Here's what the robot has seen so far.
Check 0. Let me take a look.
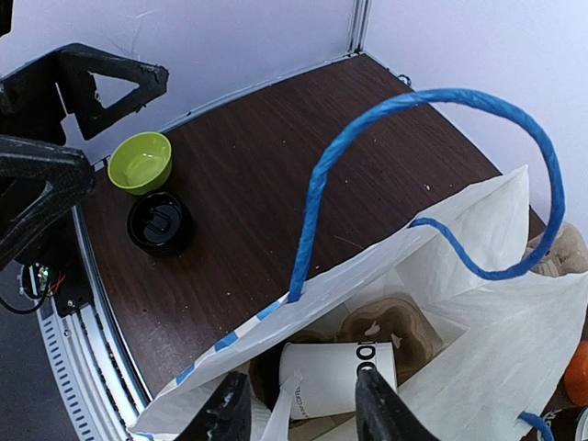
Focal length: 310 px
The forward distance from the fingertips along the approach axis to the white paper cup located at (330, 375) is 118mm.
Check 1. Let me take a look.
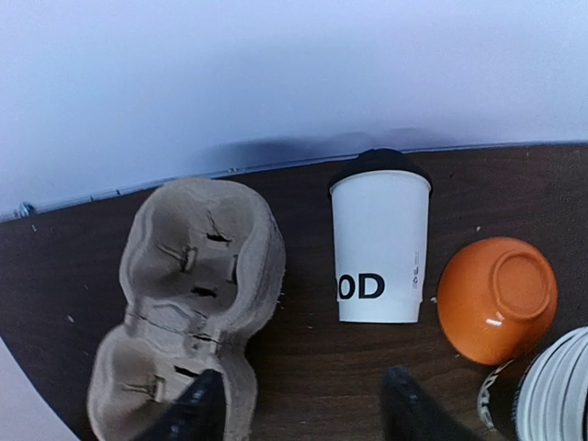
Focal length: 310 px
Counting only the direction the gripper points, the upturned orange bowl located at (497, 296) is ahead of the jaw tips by 90mm.
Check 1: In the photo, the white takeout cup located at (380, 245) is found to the right of the gripper.
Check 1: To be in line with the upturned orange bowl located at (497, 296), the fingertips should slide 144mm to the right.
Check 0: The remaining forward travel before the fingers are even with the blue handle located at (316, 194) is 30mm.
